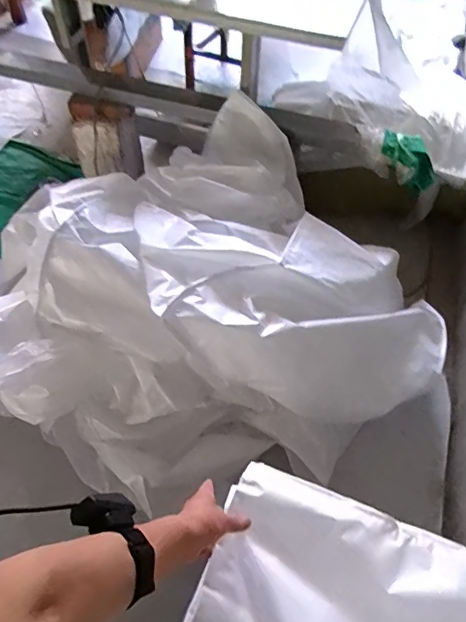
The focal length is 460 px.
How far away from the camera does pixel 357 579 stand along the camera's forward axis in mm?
618

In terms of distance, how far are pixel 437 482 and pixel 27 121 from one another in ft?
8.04

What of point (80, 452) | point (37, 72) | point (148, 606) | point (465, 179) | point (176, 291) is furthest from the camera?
point (37, 72)

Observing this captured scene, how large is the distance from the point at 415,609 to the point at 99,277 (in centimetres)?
87.7

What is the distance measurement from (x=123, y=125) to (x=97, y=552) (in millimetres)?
1611

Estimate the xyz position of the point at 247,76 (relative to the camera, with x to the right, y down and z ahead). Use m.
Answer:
(0.052, -0.842, 1.666)

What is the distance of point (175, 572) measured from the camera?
1.23m

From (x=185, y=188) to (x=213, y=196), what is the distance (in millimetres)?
82

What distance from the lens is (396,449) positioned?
1391 millimetres

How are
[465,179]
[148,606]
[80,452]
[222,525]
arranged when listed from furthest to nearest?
[465,179]
[80,452]
[148,606]
[222,525]

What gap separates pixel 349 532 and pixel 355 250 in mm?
829

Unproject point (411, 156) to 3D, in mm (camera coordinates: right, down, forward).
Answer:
(556, -483, 1448)

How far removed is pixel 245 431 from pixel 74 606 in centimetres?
95.9

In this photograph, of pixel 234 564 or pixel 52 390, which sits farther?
pixel 52 390

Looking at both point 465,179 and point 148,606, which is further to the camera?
point 465,179

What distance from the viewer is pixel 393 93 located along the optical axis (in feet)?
5.49

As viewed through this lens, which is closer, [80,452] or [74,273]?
[74,273]

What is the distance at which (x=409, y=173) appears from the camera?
1485 millimetres

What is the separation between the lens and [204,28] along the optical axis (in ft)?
7.59

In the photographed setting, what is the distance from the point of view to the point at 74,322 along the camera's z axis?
3.499 ft

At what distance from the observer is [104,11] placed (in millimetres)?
1541

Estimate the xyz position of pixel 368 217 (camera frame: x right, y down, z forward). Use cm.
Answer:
(55.3, -38.1, 188.7)

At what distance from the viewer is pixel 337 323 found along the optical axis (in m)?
1.13
